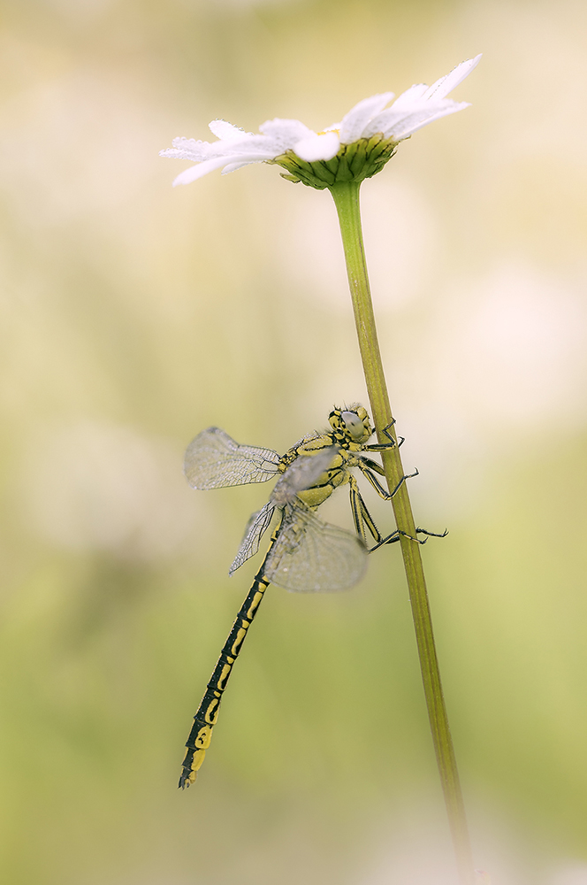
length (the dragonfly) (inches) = 1.9
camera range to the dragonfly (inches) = 3.7
